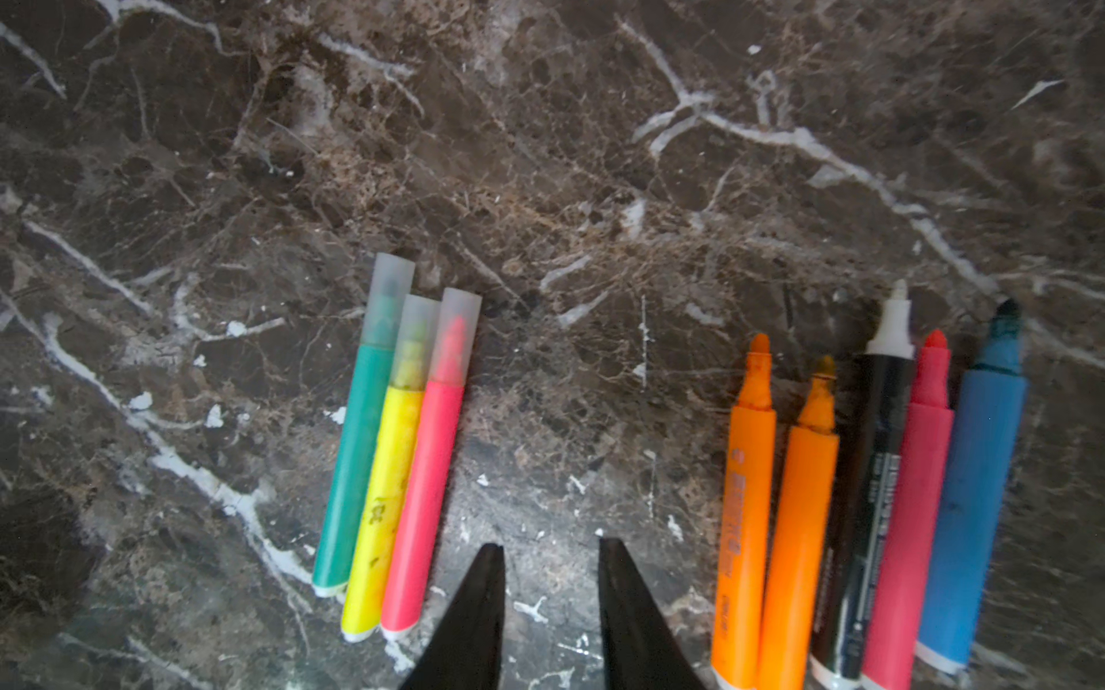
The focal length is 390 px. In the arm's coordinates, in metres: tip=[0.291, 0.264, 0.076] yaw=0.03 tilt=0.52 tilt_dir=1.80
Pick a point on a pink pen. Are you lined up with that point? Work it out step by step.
Pink pen: at (416, 535)
Where the gripper would land: (569, 483)
Gap right in the picture ≈ -0.060 m
Gap up in the picture ≈ -0.018 m
Picture right, in the arm's axes = (cos(yaw), sin(yaw)) = (cos(0.03), sin(0.03)) = (1.000, 0.030)
Picture up, in the arm's axes = (-sin(yaw), cos(yaw)) = (-0.030, 1.000)
Move = gap right × picture right + gap up × picture up = -0.060 × (1.000, 0.030) + (-0.018) × (-0.030, 1.000) = (-0.059, -0.020) m
Target = tip + move = (0.291, 0.264) + (-0.059, -0.020) = (0.232, 0.244) m
Length of the move = √((-0.059)² + (-0.020)²) = 0.062 m
Lined up (within 0.02 m)? 0.062 ≥ 0.02, so no
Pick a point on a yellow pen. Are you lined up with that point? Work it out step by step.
Yellow pen: at (397, 437)
Where the gripper would land: (569, 483)
Gap right in the picture ≈ -0.067 m
Gap up in the picture ≈ 0.018 m
Picture right, in the arm's axes = (cos(yaw), sin(yaw)) = (cos(0.03), sin(0.03)) = (1.000, 0.030)
Picture up, in the arm's axes = (-sin(yaw), cos(yaw)) = (-0.030, 1.000)
Move = gap right × picture right + gap up × picture up = -0.067 × (1.000, 0.030) + 0.018 × (-0.030, 1.000) = (-0.068, 0.016) m
Target = tip + move = (0.291, 0.264) + (-0.068, 0.016) = (0.223, 0.280) m
Length of the move = √((-0.068)² + 0.016²) = 0.070 m
Lined up (within 0.02 m)? 0.070 ≥ 0.02, so no
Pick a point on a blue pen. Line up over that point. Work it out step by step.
Blue pen: at (991, 394)
Where the gripper would land: (569, 483)
Gap right in the picture ≈ 0.146 m
Gap up in the picture ≈ 0.038 m
Picture right, in the arm's axes = (cos(yaw), sin(yaw)) = (cos(0.03), sin(0.03)) = (1.000, 0.030)
Picture up, in the arm's axes = (-sin(yaw), cos(yaw)) = (-0.030, 1.000)
Move = gap right × picture right + gap up × picture up = 0.146 × (1.000, 0.030) + 0.038 × (-0.030, 1.000) = (0.145, 0.042) m
Target = tip + move = (0.291, 0.264) + (0.145, 0.042) = (0.436, 0.306) m
Length of the move = √(0.145² + 0.042²) = 0.151 m
Lined up to begin with (within 0.02 m)? 0.151 ≥ 0.02, so no
